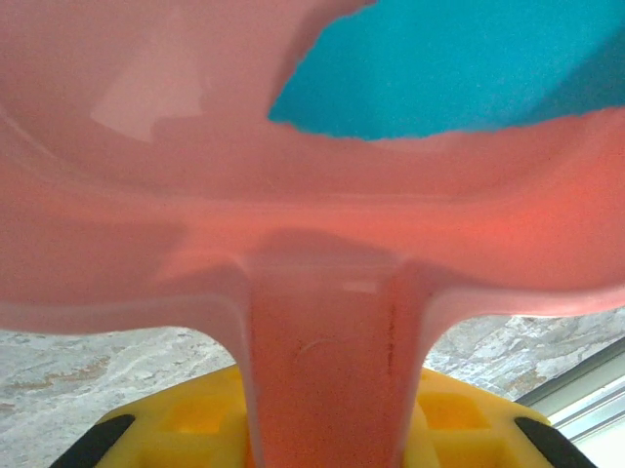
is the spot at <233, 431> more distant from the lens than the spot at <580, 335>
No
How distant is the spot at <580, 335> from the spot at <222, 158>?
16.5cm
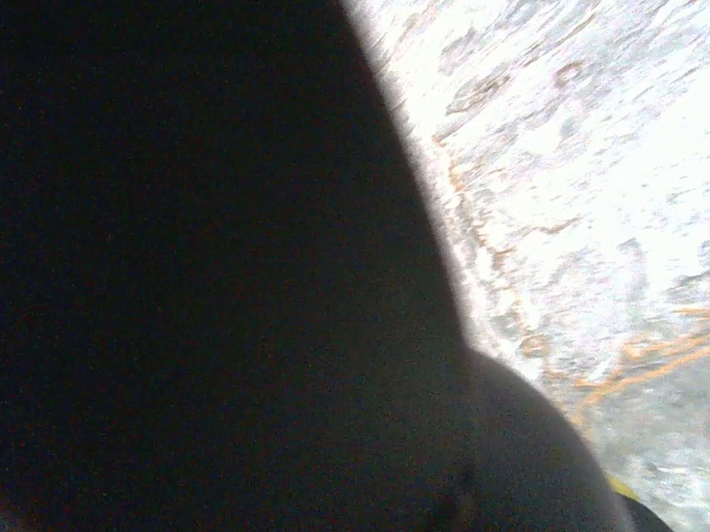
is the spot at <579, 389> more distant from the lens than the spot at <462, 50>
No
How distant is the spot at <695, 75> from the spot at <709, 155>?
3.9cm
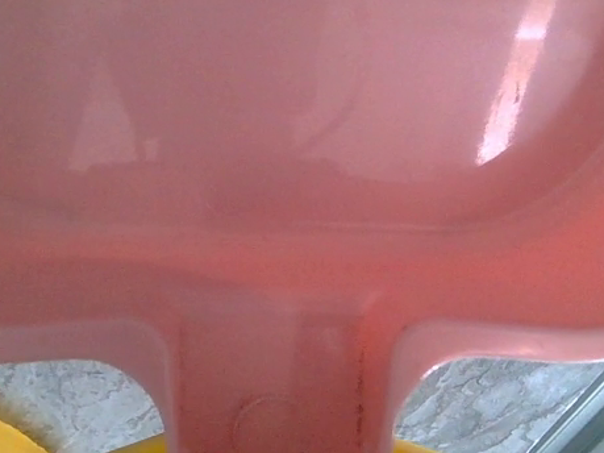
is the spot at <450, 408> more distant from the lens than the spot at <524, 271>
Yes
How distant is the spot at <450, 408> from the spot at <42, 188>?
12.8cm
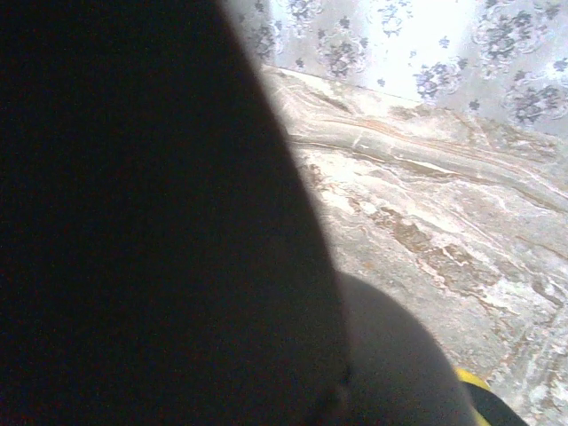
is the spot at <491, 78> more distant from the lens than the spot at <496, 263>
Yes
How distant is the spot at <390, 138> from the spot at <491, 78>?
12.8cm
